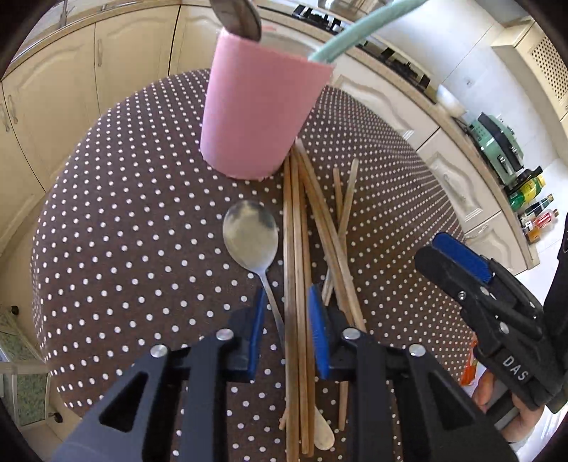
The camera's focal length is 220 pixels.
depth of point (348, 102) (m):
0.35
depth of point (279, 387) (m):
0.11
d(point (348, 102), point (279, 387)) (m):
0.44
point (322, 161) depth (from camera) (m):
0.22
dist point (260, 65) to point (322, 161) (m):
0.14
point (260, 65) z distance from camera (m):
0.09
point (206, 119) distance to camera (m):
0.14
